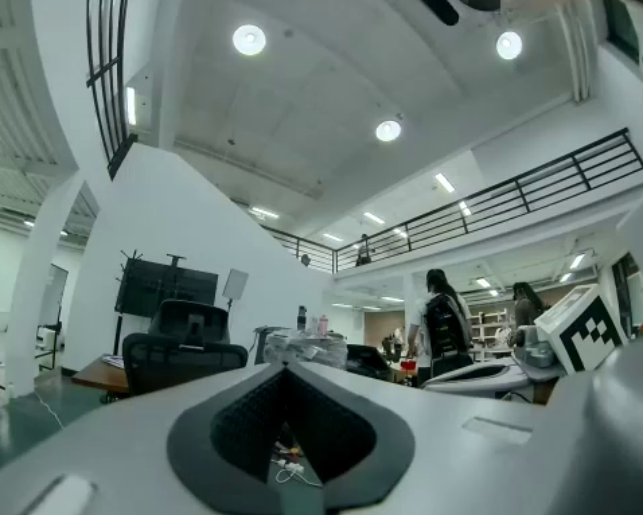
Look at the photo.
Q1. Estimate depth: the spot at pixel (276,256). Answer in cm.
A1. about 339.4 centimetres

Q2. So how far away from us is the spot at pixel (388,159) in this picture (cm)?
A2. about 570.6 centimetres

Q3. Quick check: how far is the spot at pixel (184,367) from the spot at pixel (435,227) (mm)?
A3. about 5600 millimetres

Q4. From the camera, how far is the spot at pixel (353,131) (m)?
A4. about 5.002 metres

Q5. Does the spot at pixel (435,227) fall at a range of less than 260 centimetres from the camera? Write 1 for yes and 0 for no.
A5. 0

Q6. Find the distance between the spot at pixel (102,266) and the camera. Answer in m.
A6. about 1.612 metres

